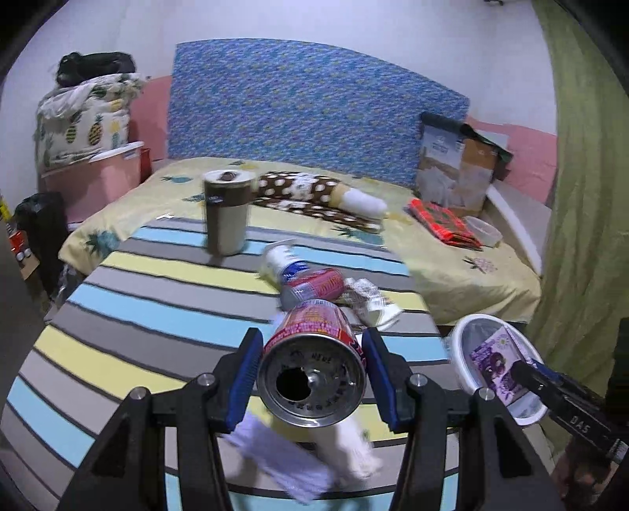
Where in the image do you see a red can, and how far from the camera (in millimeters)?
(312, 370), 100 millimeters

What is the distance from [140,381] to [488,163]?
62.19 inches

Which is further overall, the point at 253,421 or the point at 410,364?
the point at 410,364

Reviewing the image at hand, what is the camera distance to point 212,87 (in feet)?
3.402

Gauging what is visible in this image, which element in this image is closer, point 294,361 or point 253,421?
point 294,361

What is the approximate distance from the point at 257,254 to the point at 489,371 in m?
0.506

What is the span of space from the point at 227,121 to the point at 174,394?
151.8 cm

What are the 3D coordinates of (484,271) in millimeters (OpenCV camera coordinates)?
(631, 2, 726)

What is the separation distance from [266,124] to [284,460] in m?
1.490

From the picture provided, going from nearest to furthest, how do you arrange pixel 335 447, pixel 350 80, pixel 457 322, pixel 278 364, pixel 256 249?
pixel 278 364 < pixel 335 447 < pixel 256 249 < pixel 457 322 < pixel 350 80

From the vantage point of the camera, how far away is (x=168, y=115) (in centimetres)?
108.6

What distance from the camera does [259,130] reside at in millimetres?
1235

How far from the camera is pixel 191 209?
0.694 metres

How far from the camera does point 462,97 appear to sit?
1100 millimetres

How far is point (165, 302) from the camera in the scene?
28.8 centimetres

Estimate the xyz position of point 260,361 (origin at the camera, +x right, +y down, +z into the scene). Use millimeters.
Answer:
(-22, 39, 99)

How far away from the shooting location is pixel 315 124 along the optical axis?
1240 millimetres

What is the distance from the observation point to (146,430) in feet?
0.158
